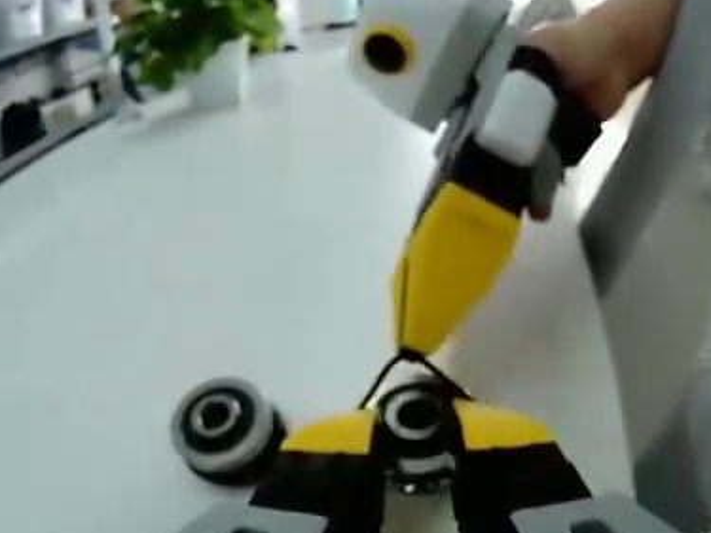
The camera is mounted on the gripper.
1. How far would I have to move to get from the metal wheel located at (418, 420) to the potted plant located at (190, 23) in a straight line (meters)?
0.785
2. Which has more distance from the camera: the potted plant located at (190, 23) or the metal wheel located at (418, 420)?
potted plant
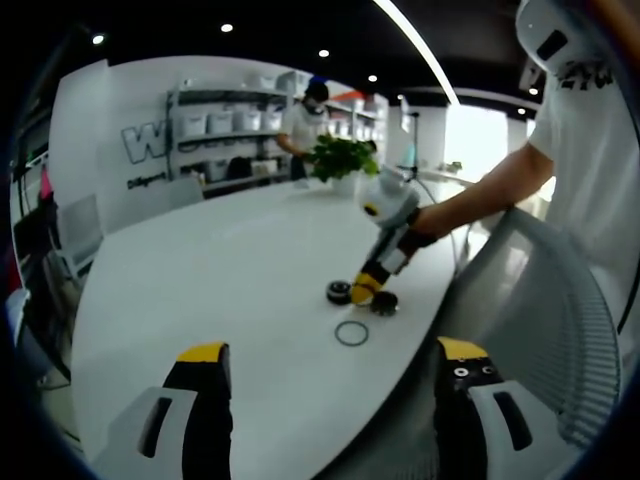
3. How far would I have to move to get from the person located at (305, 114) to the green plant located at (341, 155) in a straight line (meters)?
0.965
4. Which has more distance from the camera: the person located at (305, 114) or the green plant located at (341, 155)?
person
